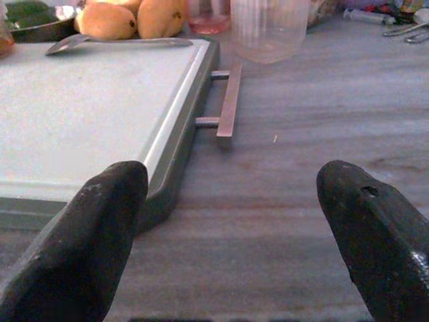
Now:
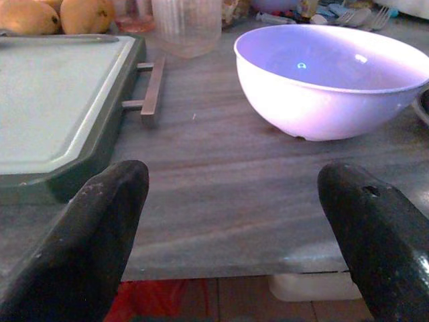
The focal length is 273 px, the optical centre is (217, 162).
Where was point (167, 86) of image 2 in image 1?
[244, 98]
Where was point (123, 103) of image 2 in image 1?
[197, 120]
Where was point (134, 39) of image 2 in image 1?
[208, 43]
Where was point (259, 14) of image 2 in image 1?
[347, 10]
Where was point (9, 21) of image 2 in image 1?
[91, 27]
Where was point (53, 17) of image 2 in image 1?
[130, 21]
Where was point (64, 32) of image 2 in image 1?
[140, 36]
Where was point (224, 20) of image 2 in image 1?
[308, 20]
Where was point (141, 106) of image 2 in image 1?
[216, 125]
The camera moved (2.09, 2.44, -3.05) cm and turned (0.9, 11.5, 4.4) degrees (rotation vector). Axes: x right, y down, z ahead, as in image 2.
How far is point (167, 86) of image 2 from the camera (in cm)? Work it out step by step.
Same point in image 1: (244, 98)
Lens distortion: small
Corrected for the turn = (244, 98) rotated by (-0.9, -11.5, -4.4) degrees = (184, 103)
Disparity in x = 184 - 167 = 17 px
Pixels from centre = 184 - 217 = -33 px
Depth = (focal length * move right - pixels from centre * move ahead) / disparity = (273 * 2.09 - (-33) * (-3.05)) / 17 = (570.57 - 100.65) / 17 = 469.92 / 17 = 27.6 cm
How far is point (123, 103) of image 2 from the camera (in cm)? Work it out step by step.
Same point in image 1: (197, 120)
Lens distortion: small
Corrected for the turn = (197, 120) rotated by (-0.9, -11.5, -4.4) degrees = (137, 127)
Disparity in y = 127 - 103 = 24 px
Pixels from centre = 127 - 162 = -35 px
Depth = (focal length * move down - pixels from centre * move ahead) / disparity = (273 * 2.44 - (-35) * (-3.05)) / 24 = (666.12 - 106.75) / 24 = 559.37 / 24 = 23.3 cm
